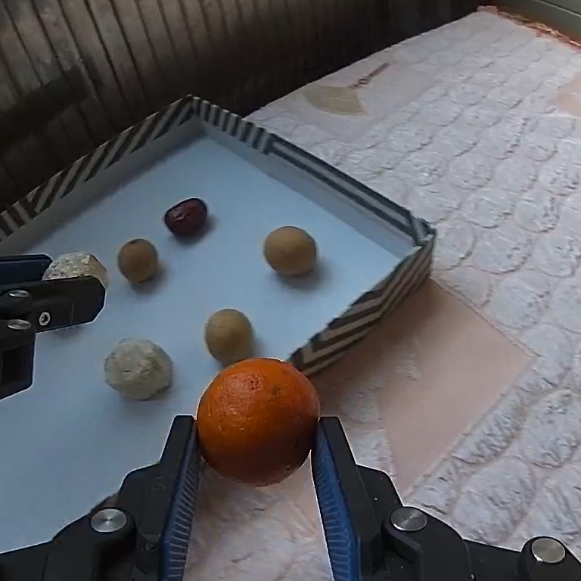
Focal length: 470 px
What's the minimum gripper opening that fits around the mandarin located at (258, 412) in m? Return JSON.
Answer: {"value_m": 0.030}
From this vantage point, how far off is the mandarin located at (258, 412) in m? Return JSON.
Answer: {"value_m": 0.109}
